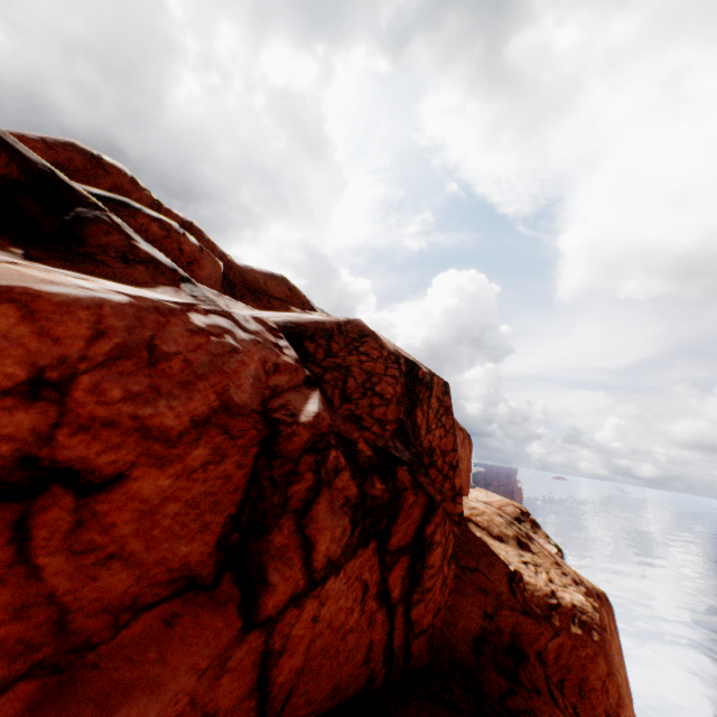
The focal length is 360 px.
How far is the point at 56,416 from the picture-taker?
3.85 meters

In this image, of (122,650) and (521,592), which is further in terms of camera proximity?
(521,592)

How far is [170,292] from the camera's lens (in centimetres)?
1123

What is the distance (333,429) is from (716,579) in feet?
363

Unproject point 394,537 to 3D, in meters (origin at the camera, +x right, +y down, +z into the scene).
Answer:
(0.74, 3.65, 7.32)

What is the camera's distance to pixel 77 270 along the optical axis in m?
9.75

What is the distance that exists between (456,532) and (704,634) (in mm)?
65691

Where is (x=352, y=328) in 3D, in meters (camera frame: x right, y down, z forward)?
(-0.17, -0.84, 10.10)

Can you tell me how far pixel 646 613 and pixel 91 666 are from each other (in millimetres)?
74608

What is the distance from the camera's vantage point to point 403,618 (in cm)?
782

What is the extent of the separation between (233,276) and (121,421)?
1966 cm

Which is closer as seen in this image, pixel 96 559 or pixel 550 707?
pixel 96 559

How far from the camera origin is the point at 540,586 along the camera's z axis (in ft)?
39.3

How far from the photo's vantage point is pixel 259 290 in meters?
24.2

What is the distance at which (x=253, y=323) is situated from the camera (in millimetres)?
7621

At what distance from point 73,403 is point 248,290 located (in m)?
20.3

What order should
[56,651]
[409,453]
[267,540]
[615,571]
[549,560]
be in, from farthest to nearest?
[615,571], [549,560], [409,453], [267,540], [56,651]

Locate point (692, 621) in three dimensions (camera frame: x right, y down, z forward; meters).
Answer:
(48.45, 38.06, 51.94)

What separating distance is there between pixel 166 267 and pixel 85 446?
32.4ft

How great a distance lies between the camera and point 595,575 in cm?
6706

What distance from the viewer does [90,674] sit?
3885 mm

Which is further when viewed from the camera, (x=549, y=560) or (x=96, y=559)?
(x=549, y=560)

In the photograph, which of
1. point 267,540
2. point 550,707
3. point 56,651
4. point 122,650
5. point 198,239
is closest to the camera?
point 56,651
